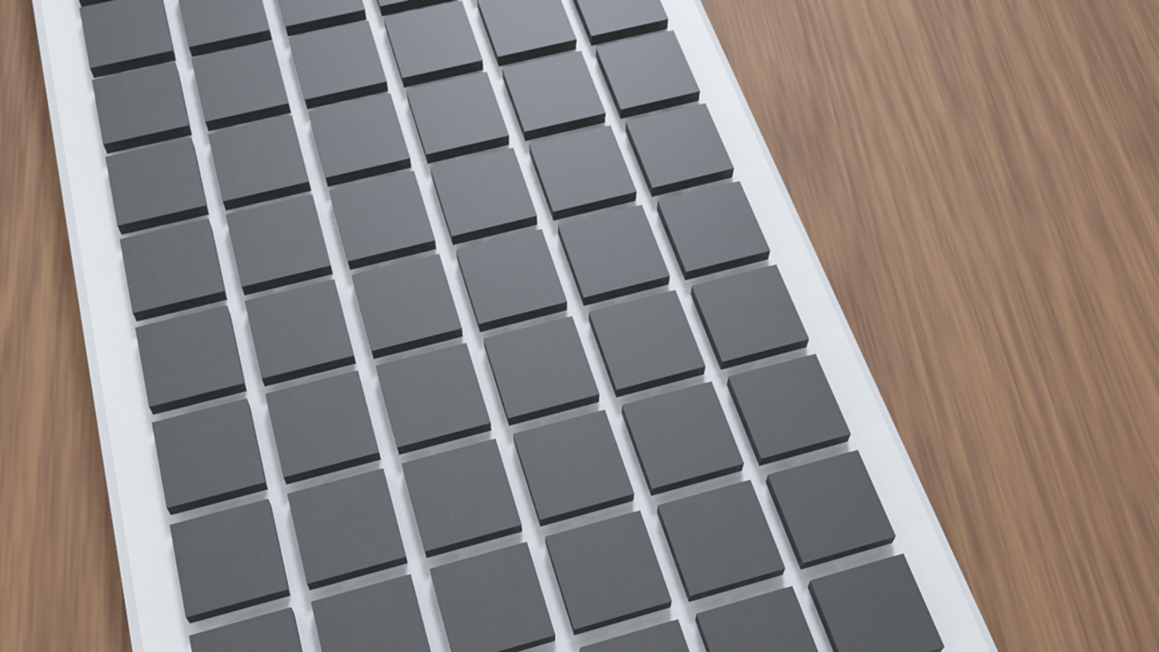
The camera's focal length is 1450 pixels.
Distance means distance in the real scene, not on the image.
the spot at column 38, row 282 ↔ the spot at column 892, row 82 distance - 17.5 centimetres
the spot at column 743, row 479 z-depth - 24.1 centimetres
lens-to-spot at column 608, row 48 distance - 28.3 centimetres
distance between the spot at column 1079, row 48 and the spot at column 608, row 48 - 10.3 centimetres
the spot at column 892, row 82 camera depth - 30.2 centimetres
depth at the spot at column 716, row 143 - 27.2 centimetres
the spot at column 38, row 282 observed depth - 27.4 centimetres
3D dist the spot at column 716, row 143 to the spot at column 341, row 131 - 7.0 centimetres
